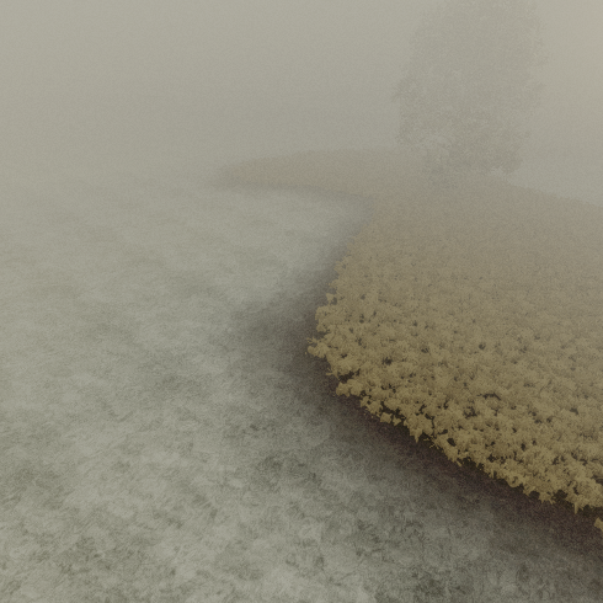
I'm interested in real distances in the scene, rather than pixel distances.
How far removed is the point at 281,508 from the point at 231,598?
2.35 meters

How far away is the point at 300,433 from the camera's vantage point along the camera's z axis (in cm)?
1357

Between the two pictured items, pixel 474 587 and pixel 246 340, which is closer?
pixel 474 587

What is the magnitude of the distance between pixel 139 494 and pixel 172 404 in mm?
3307

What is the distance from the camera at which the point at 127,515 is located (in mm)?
11083

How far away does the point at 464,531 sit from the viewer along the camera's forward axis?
11.3 m

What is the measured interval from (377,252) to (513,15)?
89.7 feet

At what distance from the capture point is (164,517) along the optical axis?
11.1m

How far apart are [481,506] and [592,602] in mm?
2768

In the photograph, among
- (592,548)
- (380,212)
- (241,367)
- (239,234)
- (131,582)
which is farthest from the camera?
(380,212)

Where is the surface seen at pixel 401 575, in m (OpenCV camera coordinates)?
(2.42, 6.62, 10.32)

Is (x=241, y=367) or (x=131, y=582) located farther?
(x=241, y=367)

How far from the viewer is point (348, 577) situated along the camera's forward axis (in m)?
10.2

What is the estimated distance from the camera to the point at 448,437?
539 inches

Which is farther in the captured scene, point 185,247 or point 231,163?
point 231,163

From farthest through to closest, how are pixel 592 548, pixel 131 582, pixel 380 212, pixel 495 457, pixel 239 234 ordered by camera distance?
1. pixel 380 212
2. pixel 239 234
3. pixel 495 457
4. pixel 592 548
5. pixel 131 582

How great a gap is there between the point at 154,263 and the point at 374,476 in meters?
17.4

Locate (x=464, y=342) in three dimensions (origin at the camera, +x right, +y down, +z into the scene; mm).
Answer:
(7248, 1744, 18076)

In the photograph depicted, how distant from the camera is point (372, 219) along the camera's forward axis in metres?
31.6

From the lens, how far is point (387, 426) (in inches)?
551
